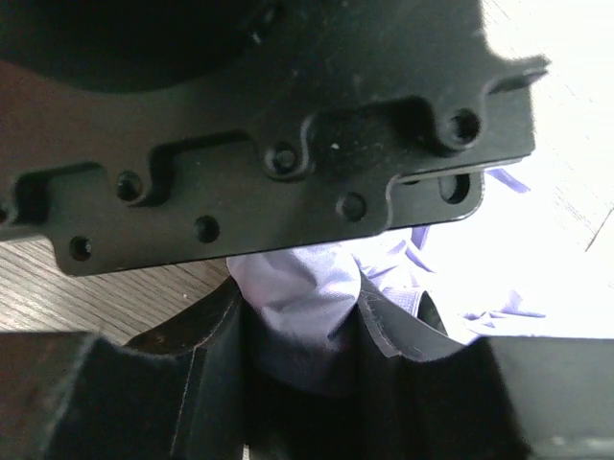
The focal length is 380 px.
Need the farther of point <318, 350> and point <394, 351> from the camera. point <318, 350>
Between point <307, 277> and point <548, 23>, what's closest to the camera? point <307, 277>
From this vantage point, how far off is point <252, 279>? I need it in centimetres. 10.2
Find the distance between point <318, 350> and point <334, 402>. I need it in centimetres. 1.7
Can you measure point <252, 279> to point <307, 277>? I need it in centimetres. 1.5
